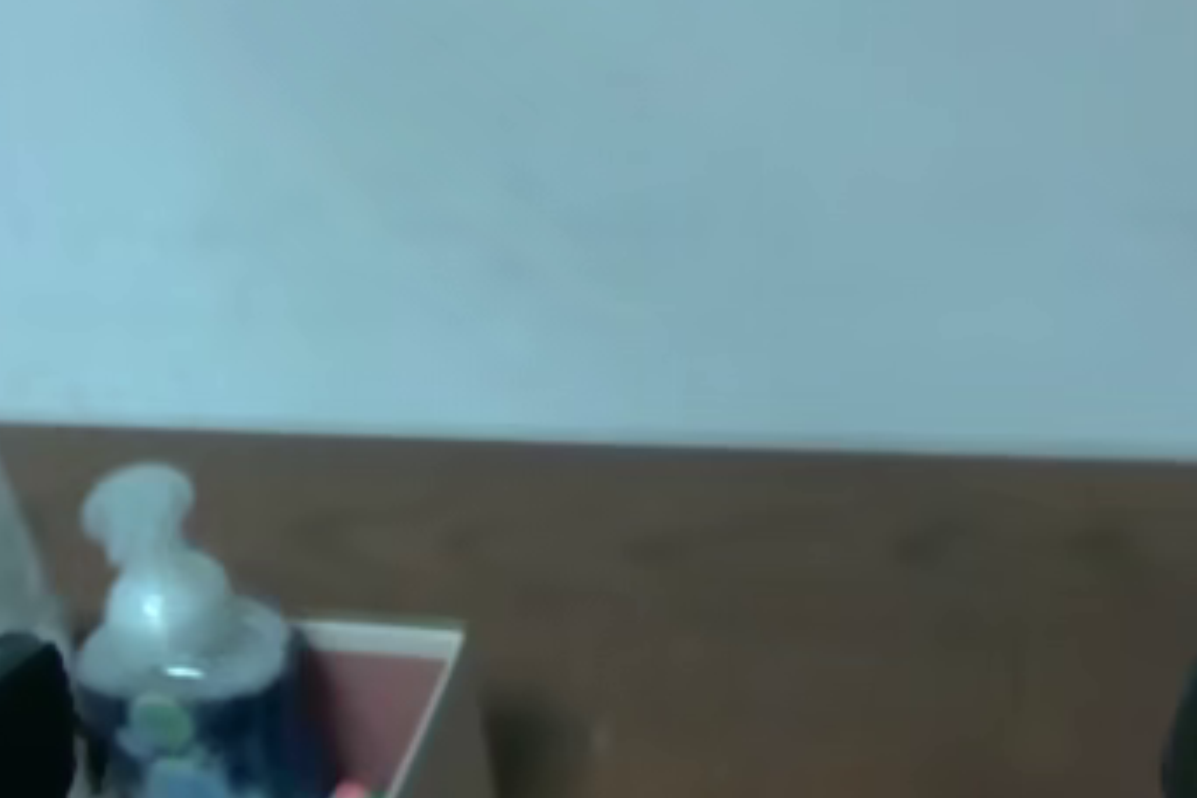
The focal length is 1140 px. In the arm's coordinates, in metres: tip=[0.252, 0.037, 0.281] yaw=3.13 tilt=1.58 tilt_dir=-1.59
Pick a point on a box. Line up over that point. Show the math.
Box: at (414, 792)
Spot straight below the gripper: below the image
Gap right in the image ≈ -0.093 m
Gap up in the image ≈ 0.196 m
Image right, in the arm's axes = (cos(yaw), sin(yaw)) = (cos(3.13), sin(3.13)) = (-1.000, 0.012)
Image up, in the arm's axes = (-sin(yaw), cos(yaw)) = (-0.012, -1.000)
Move = gap right × image right + gap up × image up = -0.093 × (-1.000, 0.012) + 0.196 × (-0.012, -1.000) = (0.091, -0.197) m
New position = tip + move = (0.252, 0.037) + (0.091, -0.197) = (0.343, -0.160) m
Length of the move = √(0.091² + (-0.197)²) = 0.217 m
Lined up before the move (within 0.02 m)? 0.217 ≥ 0.02, so no
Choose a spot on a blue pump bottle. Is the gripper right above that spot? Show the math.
Blue pump bottle: at (187, 698)
Spot straight below the gripper: below the image
Gap right in the image ≈ -0.173 m
Gap up in the image ≈ 0.228 m
Image right, in the arm's axes = (cos(yaw), sin(yaw)) = (cos(3.13), sin(3.13)) = (-1.000, 0.012)
Image up, in the arm's axes = (-sin(yaw), cos(yaw)) = (-0.012, -1.000)
Move = gap right × image right + gap up × image up = -0.173 × (-1.000, 0.012) + 0.228 × (-0.012, -1.000) = (0.170, -0.230) m
New position = tip + move = (0.252, 0.037) + (0.170, -0.230) = (0.422, -0.193) m
Length of the move = √(0.170² + (-0.230)²) = 0.286 m
Lined up (within 0.02 m)? 0.286 ≥ 0.02, so no
